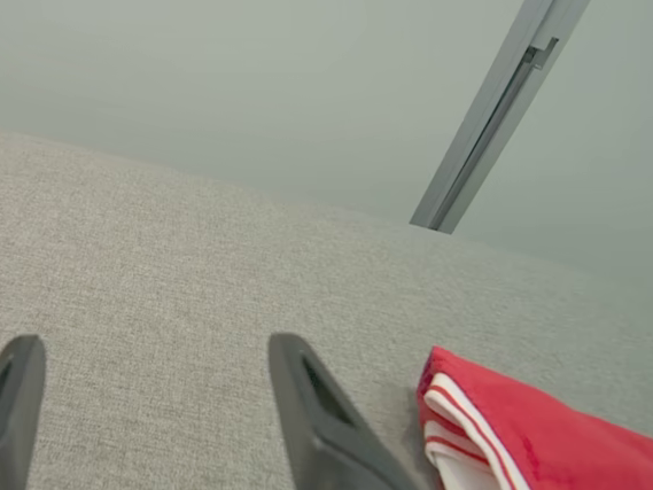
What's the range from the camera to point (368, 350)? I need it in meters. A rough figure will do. 0.29 meters
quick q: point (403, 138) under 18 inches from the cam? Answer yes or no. no
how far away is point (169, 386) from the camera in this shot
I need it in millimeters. 220 millimeters
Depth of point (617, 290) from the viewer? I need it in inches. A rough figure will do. 19 inches
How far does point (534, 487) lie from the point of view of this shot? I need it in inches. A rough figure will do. 8 inches
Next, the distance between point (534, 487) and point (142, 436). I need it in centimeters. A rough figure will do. 13 centimeters
